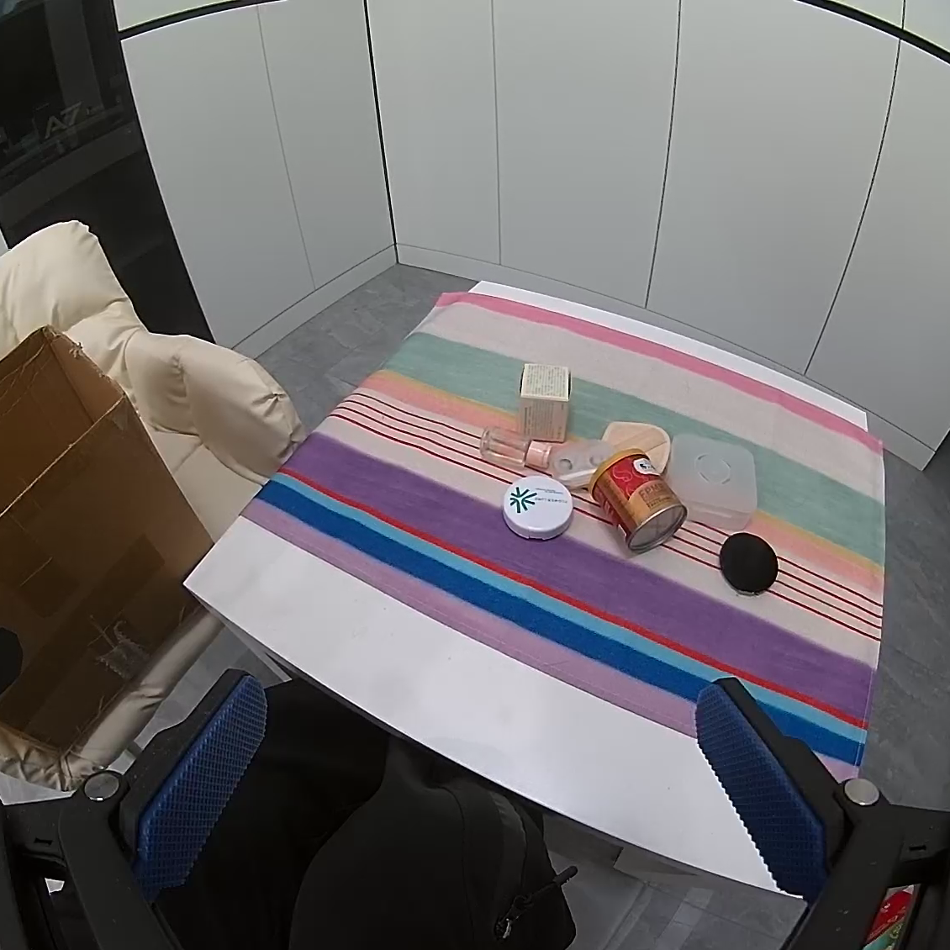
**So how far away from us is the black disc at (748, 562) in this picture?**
382 mm

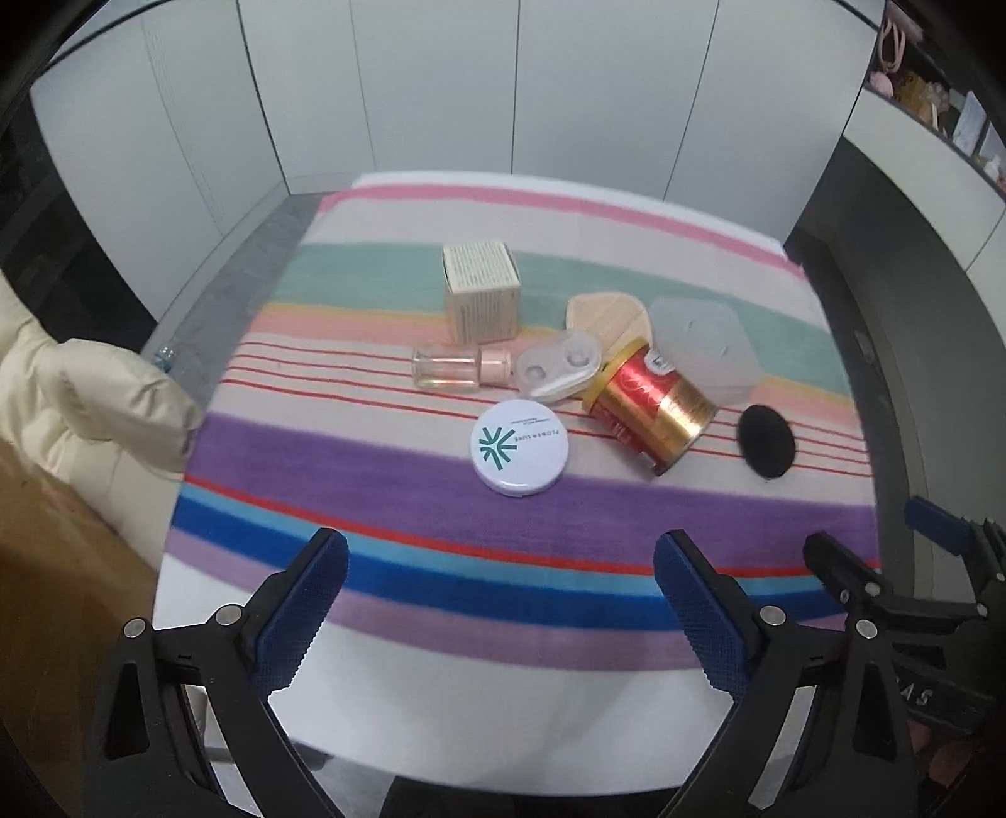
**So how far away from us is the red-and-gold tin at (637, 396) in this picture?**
195 mm

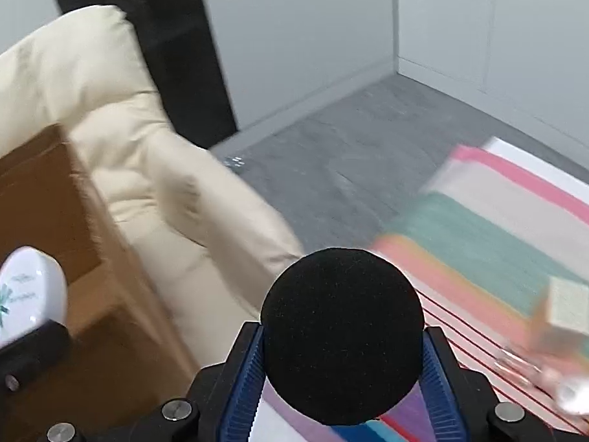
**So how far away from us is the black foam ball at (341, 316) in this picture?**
117 mm

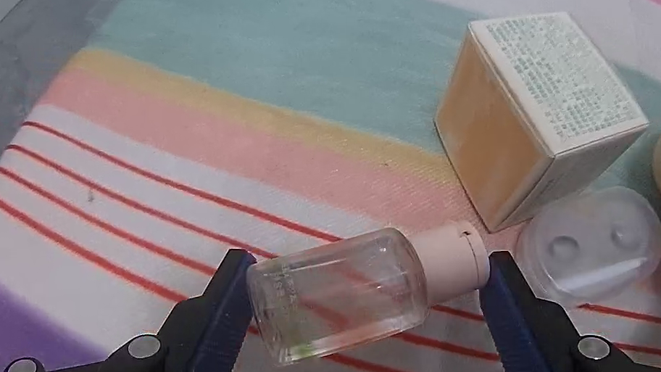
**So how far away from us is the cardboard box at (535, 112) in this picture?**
112 mm

